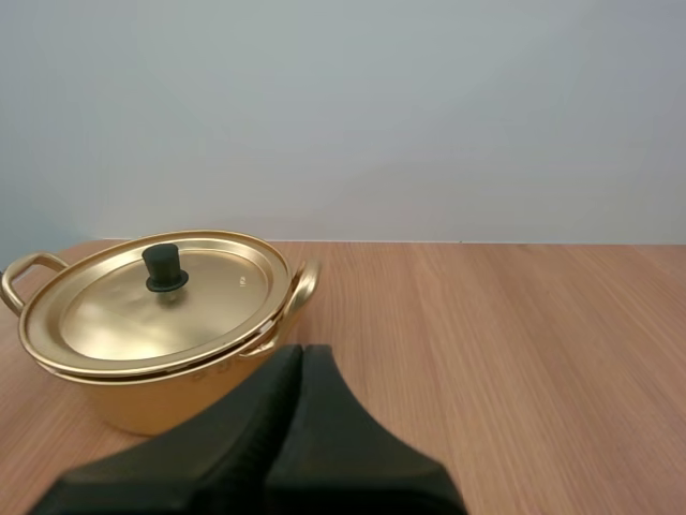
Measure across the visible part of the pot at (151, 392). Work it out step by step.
Real size ≈ 14.9 cm
Edge pixels: (29, 354), (298, 313)
Size in pixels = √((298 - 29)² + (354 - 313)²) = 272 px
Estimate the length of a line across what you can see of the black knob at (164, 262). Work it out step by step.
Real size ≈ 3.3 cm
Edge pixels: (162, 243), (168, 292)
Size in pixels = √((168 - 162)² + (292 - 243)²) = 49 px
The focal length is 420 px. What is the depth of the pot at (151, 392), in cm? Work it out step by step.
Distance from the camera = focal length × real size / size in pixels = 420 × 14.9 / 272 = 23.0 cm
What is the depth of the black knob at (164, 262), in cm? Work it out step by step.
Distance from the camera = focal length × real size / size in pixels = 420 × 3.3 / 49 = 28.3 cm
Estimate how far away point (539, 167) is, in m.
0.46
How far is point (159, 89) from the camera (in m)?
0.42
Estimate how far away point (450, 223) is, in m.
0.49
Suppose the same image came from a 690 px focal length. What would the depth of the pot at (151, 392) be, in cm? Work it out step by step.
Distance from the camera = focal length × real size / size in pixels = 690 × 14.9 / 272 = 37.8 cm
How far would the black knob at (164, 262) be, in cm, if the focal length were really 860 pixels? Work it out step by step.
Distance from the camera = focal length × real size / size in pixels = 860 × 3.3 / 49 = 57.9 cm
